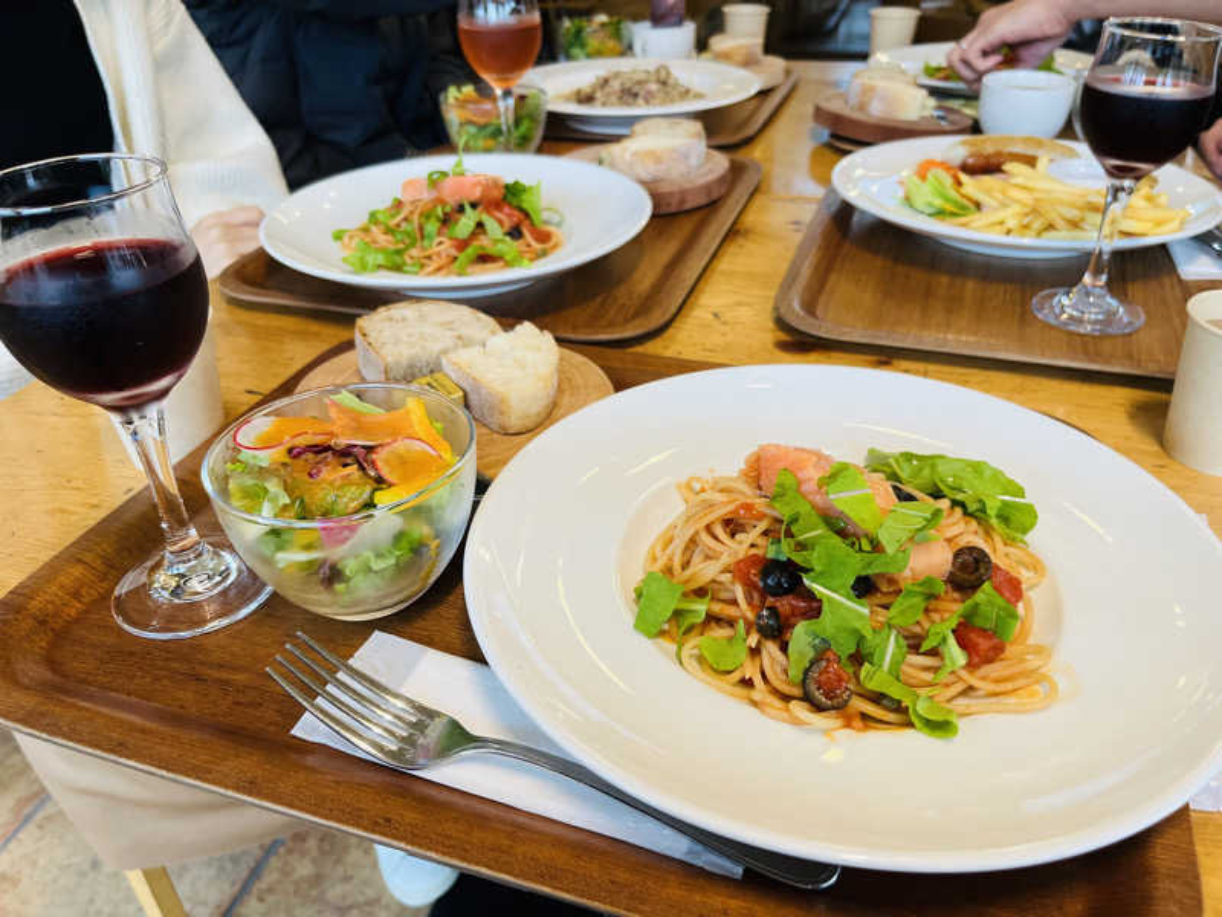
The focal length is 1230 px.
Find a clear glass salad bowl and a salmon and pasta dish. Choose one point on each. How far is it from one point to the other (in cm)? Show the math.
Clear glass salad bowl: at (350, 541), depth ≈ 43.3 cm
Salmon and pasta dish: at (853, 590), depth ≈ 44.4 cm
Gap across the image ≈ 18.0 cm
Depth gap = 44.4 - 43.3 = 1.1 cm
Straight-line distance = sqrt(gap across the image^2 + depth gap^2) = sqrt(18.0^2 + 1.1^2) = 18.0 cm
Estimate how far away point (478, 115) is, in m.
0.968
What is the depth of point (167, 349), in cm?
45.4
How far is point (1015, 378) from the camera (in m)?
0.633
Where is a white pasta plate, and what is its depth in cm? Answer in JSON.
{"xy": [373, 187], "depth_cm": 85.6}
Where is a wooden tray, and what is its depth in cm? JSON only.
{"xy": [561, 298], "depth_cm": 72.4}
